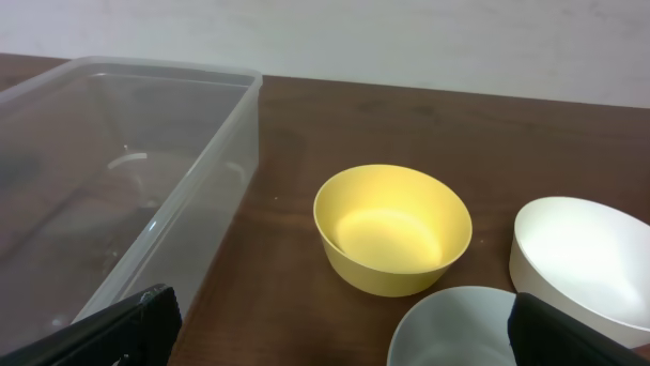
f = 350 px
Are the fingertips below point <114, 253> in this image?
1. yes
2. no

1

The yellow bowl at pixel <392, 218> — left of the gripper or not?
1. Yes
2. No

2

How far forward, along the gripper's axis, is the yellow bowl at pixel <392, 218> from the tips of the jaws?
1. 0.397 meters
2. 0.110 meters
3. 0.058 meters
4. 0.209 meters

4

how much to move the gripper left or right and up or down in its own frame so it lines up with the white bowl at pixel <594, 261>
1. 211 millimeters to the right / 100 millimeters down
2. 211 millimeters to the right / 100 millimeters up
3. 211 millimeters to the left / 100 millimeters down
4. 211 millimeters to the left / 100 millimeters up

1

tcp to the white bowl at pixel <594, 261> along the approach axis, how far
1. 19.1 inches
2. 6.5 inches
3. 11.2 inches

2

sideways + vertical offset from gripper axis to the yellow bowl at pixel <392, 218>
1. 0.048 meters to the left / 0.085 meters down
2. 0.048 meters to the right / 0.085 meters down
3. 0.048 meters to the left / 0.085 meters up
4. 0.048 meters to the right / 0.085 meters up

2

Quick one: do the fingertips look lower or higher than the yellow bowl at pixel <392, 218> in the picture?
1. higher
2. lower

2

